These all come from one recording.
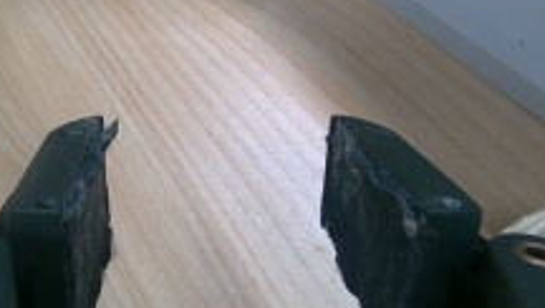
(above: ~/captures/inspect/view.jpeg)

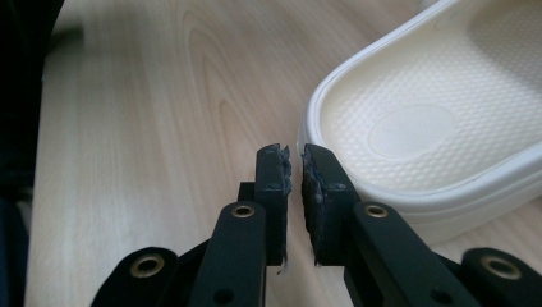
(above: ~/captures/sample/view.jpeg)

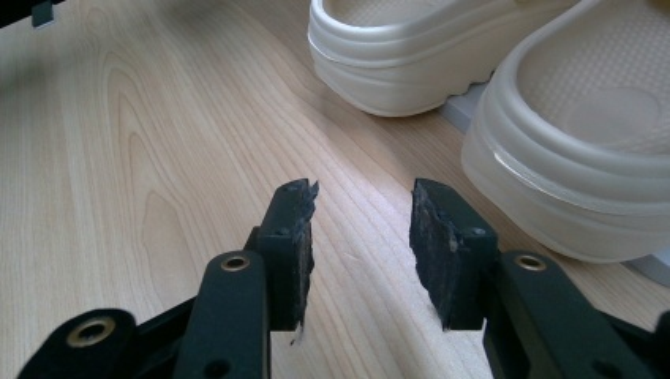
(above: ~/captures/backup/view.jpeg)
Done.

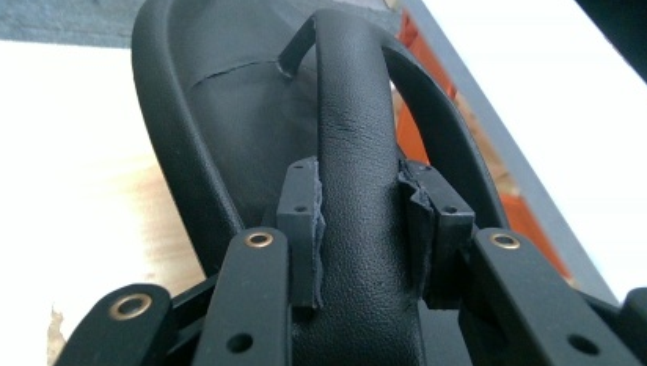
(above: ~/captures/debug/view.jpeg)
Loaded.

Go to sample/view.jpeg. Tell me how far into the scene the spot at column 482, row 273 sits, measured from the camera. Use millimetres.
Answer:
54
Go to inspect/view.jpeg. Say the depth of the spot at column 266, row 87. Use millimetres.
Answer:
209
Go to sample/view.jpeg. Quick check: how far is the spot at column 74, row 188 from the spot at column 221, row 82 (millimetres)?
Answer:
114
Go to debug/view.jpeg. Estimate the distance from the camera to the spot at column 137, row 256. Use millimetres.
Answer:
223
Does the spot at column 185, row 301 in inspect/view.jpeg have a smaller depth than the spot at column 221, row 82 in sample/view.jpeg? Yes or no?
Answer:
Yes
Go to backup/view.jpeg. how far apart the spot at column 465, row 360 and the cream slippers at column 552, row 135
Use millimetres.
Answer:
89
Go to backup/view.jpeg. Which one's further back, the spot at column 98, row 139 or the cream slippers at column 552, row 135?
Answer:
spot at column 98, row 139
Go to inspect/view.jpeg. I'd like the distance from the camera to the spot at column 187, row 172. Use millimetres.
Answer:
193
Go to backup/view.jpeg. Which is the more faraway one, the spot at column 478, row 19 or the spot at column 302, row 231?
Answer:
spot at column 478, row 19
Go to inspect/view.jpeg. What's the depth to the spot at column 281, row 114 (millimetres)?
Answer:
203
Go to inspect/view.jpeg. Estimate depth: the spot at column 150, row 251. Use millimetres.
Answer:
180
